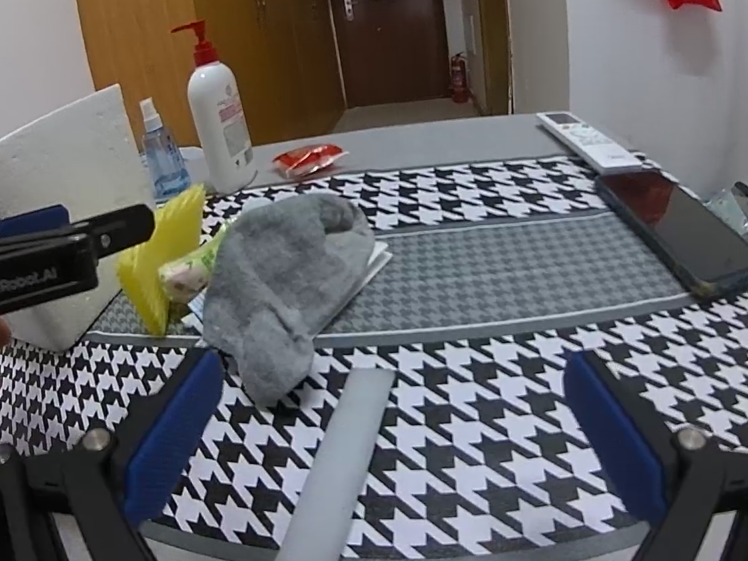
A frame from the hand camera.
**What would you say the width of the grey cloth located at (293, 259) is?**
7.4 centimetres

